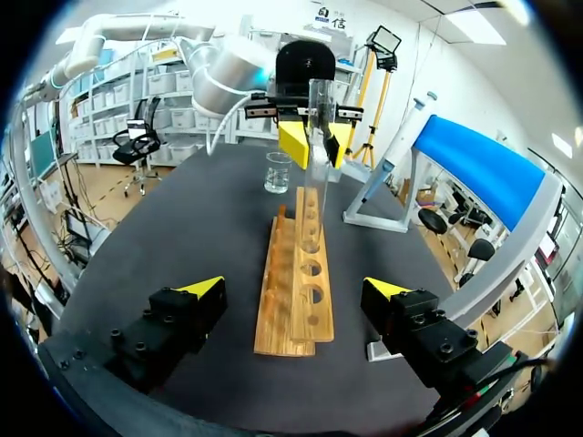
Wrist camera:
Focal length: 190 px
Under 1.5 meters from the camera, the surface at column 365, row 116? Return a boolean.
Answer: false
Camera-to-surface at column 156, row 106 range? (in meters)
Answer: approx. 1.22 meters
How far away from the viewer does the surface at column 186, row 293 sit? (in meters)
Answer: approx. 0.07 meters
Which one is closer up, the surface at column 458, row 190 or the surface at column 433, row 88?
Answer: the surface at column 433, row 88
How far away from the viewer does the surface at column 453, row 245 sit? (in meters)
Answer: approx. 1.69 meters
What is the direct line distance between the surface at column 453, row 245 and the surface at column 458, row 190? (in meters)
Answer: approx. 1.08 meters
